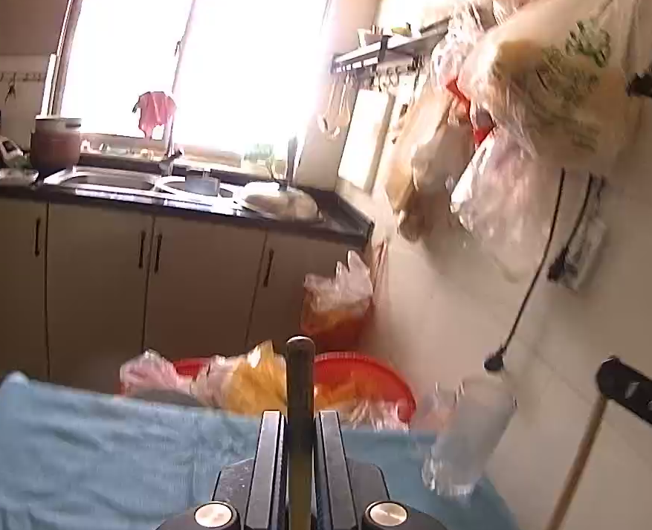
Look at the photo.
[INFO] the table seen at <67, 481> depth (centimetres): 40.4
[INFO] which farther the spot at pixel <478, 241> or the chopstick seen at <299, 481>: spot at pixel <478, 241>
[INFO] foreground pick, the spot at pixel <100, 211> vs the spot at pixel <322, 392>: spot at pixel <322, 392>
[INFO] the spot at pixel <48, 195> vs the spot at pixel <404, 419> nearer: spot at pixel <404, 419>
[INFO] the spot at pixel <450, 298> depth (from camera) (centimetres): 102.5
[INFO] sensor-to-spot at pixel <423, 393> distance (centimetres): 105.7
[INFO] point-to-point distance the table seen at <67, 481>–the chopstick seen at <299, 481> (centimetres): 44.0
